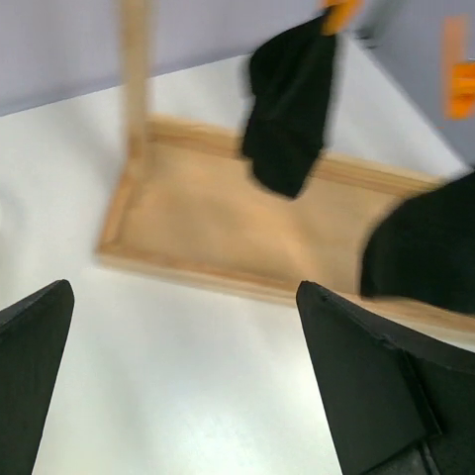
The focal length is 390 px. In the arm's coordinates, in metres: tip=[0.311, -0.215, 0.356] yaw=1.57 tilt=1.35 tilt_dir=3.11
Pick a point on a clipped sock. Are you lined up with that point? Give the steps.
Clipped sock: pixel (291, 68)
Where the gripper would land if lowered straight down: (148, 390)
Gap right in the image ≈ 0.071 m
Gap up in the image ≈ 0.172 m
Image right, in the arm's axes = (cos(yaw), sin(yaw)) = (cos(1.57), sin(1.57)) = (0.001, 1.000)
Image up, in the arm's axes = (-sin(yaw), cos(yaw)) = (-1.000, 0.001)
Move = gap right * image right + gap up * image up = 0.071 * (0.001, 1.000) + 0.172 * (-1.000, 0.001) = (-0.172, 0.071) m
Goal = tip + move = (0.311, -0.215) + (-0.172, 0.071) = (0.139, -0.144) m
Length of the move = sqrt((-0.172)^2 + 0.071^2) = 0.186 m
Lined up (within 0.02 m)? 0.186 >= 0.02, so no
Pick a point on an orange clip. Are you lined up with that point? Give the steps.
Orange clip: pixel (471, 81)
Where the gripper would land if lowered straight down: (148, 390)
Gap right in the image ≈ 0.132 m
Gap up in the image ≈ 0.103 m
Image right, in the arm's axes = (cos(yaw), sin(yaw)) = (cos(1.57), sin(1.57)) = (0.001, 1.000)
Image up, in the arm's axes = (-sin(yaw), cos(yaw)) = (-1.000, 0.001)
Move = gap right * image right + gap up * image up = 0.132 * (0.001, 1.000) + 0.103 * (-1.000, 0.001) = (-0.103, 0.132) m
Goal = tip + move = (0.311, -0.215) + (-0.103, 0.132) = (0.208, -0.083) m
Length of the move = sqrt((-0.103)^2 + 0.132^2) = 0.167 m
Lined up (within 0.02 m)? 0.167 >= 0.02, so no
